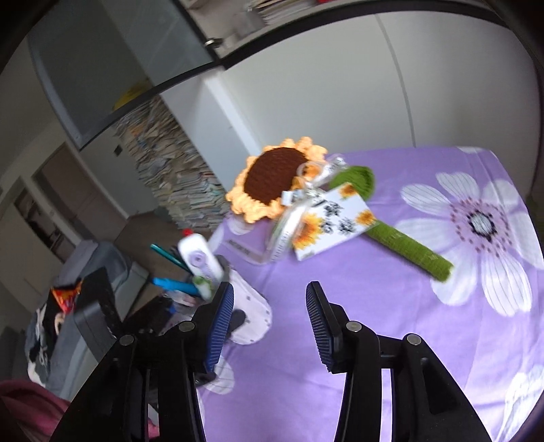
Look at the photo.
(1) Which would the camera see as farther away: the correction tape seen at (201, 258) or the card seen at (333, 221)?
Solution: The card is deeper.
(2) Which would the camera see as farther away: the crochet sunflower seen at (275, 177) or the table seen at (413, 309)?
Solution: The crochet sunflower is deeper.
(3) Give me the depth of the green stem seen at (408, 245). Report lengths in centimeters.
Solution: I'd estimate 19.4 centimeters.
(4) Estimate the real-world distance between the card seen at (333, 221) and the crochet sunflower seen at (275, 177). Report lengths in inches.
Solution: The distance is about 5.2 inches.
